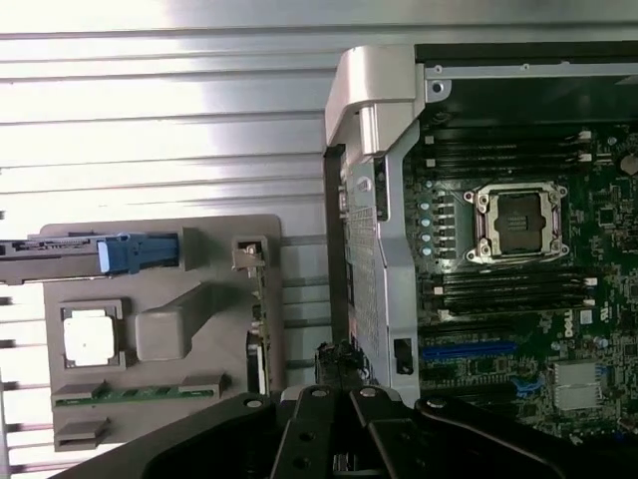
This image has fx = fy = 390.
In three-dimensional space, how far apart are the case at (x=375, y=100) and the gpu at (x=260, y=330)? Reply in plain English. A straight line from the case at (x=375, y=100) to the gpu at (x=260, y=330) would be 18.2 centimeters long.
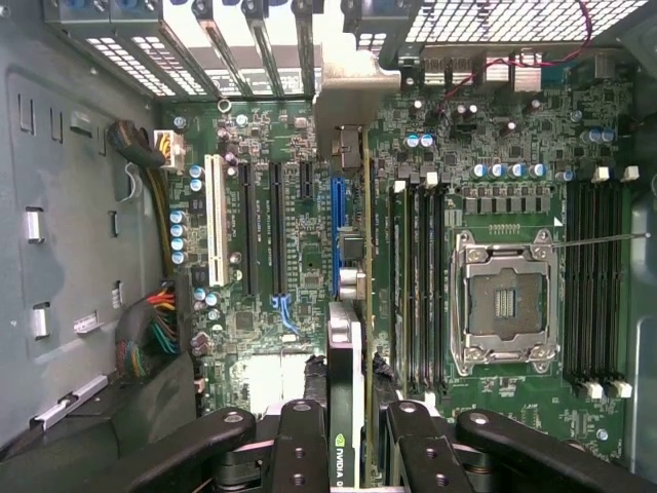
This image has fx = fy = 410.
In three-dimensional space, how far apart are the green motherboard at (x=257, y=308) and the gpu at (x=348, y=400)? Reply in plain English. A straight line from the green motherboard at (x=257, y=308) to the gpu at (x=348, y=400) would be 15.9 centimeters long.
